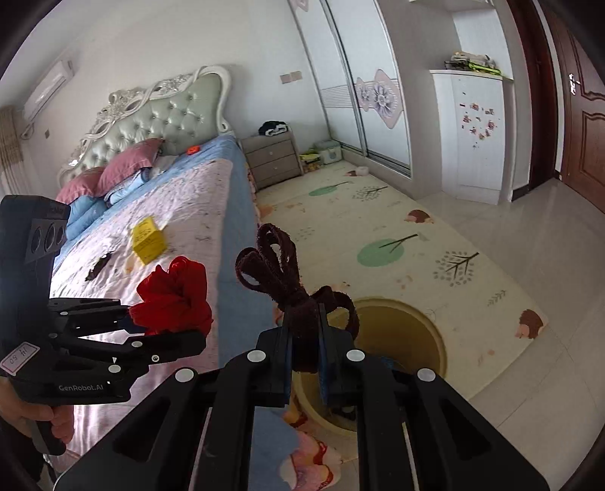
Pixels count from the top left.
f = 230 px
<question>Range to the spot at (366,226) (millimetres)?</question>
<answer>About 1113 millimetres.</answer>
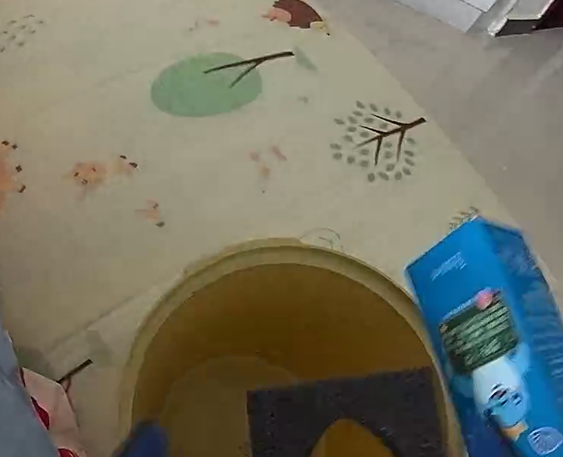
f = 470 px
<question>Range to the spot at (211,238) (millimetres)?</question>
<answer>About 663 millimetres.</answer>
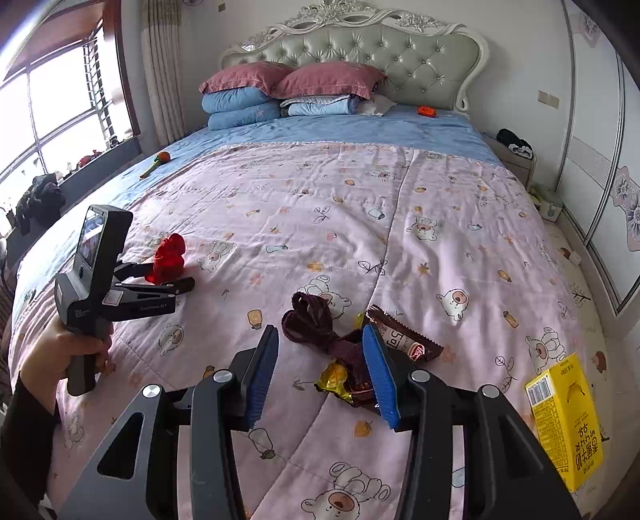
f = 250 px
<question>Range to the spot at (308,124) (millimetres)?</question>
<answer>About 1012 millimetres.</answer>
